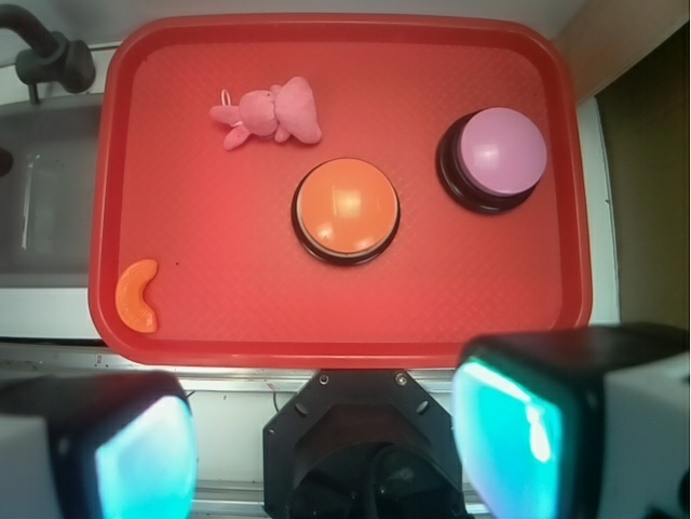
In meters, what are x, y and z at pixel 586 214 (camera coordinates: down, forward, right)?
(-0.042, 0.285, 0.216)

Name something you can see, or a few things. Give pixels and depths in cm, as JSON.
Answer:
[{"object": "pink button", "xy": [498, 152], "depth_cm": 26.9}]

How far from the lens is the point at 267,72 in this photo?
0.313m

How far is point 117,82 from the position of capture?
0.296m

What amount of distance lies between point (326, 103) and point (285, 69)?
4.9 centimetres

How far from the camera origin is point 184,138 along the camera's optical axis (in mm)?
306

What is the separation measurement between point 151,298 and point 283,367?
12.4 centimetres

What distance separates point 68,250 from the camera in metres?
0.298

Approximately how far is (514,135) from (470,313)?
14.6 cm

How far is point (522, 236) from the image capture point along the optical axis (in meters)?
0.300

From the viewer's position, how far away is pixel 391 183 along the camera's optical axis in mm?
277

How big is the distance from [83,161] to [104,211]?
6.3cm

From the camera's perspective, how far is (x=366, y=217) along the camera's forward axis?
0.901 feet

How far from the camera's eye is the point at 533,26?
1.013 feet

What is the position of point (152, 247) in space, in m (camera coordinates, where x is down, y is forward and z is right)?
(-0.015, 0.297, -0.148)
